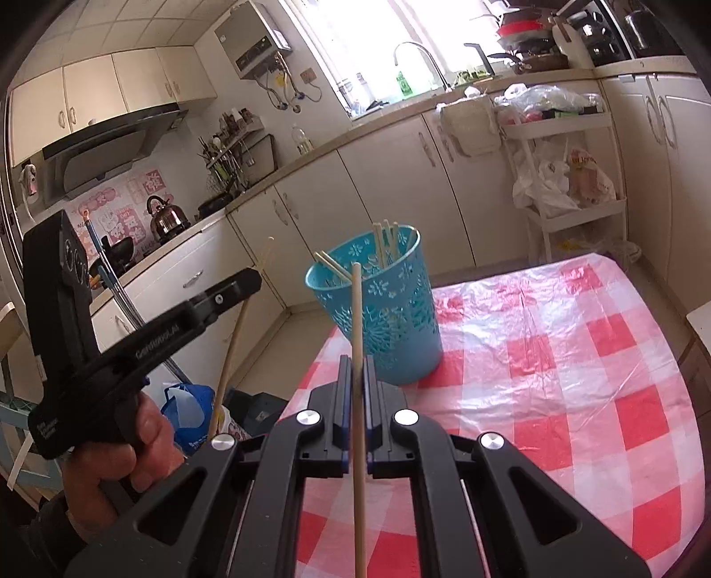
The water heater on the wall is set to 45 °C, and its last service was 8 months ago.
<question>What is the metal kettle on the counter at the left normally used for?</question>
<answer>Boiling water</answer>
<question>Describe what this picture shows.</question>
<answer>A black gripper holds a thin wooden stick in front of a table with a checked cloth and a blue patterned container, in a kitchen with pale cabinets, while a hand holds another black device at the left.</answer>
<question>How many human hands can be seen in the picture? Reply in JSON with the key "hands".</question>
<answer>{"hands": 1}</answer>
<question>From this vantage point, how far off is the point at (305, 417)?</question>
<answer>Roughly 3.1 inches</answer>
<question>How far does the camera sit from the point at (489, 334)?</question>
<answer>Roughly 12.6 inches</answer>
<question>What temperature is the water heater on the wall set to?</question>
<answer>The water heater is set to 45 °C.</answer>
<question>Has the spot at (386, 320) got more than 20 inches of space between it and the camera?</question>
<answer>No</answer>
